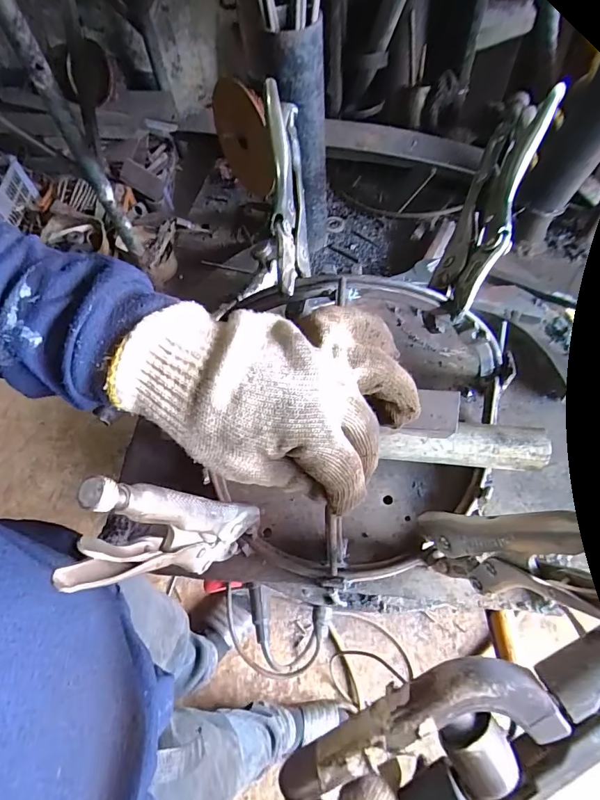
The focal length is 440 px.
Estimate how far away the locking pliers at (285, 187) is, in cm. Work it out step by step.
Opposite edges: (274, 79), (293, 294)
True span across the view ≈ 16.5 cm
Span in pixels = √((293 − 274)² + (294 − 79)²) = 216 px
Depth = focal length × true span / span in pixels = 440 × 16.5 / 216 = 33.6 cm
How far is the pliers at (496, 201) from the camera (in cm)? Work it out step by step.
Opposite edges: (554, 85), (455, 321)
True span across the view ≈ 20.0 cm
Span in pixels = √((554 − 455)² + (321 − 85)²) = 256 px
Depth = focal length × true span / span in pixels = 440 × 20.0 / 256 = 34.4 cm
